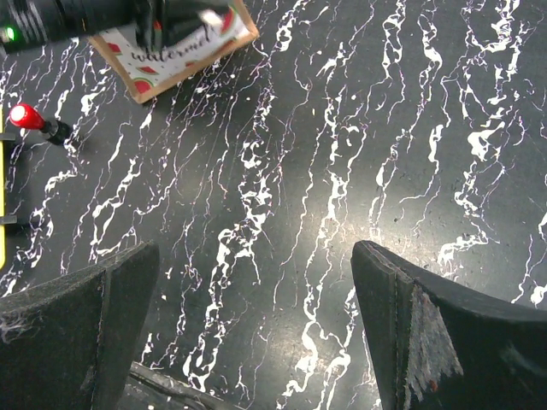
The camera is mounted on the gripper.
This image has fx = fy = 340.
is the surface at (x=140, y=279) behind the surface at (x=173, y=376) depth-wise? No
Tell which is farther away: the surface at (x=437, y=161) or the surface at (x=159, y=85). The surface at (x=159, y=85)
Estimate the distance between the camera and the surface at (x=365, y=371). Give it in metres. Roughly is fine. Roughly 0.41 m
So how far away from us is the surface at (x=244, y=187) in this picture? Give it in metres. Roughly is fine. Roughly 0.48 m
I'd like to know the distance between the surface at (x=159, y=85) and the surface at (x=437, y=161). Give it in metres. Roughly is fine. Roughly 0.43 m
